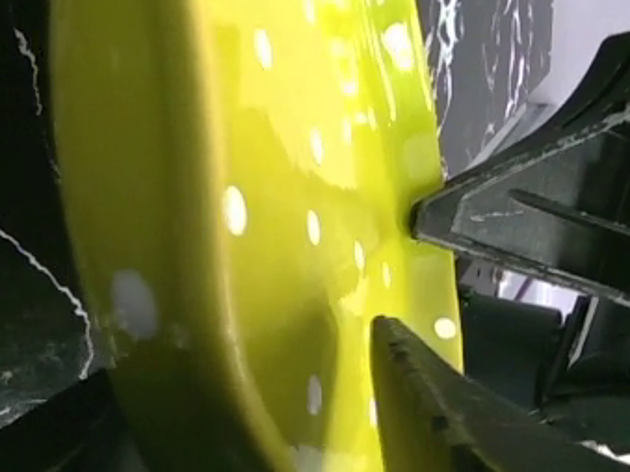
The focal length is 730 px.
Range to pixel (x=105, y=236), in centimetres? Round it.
9cm
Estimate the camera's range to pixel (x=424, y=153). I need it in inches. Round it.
9in
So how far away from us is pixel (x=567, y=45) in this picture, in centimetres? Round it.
62cm
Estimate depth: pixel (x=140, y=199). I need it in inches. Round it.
3in
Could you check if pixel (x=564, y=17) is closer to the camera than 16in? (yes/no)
No
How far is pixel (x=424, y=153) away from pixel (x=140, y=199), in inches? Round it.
6in
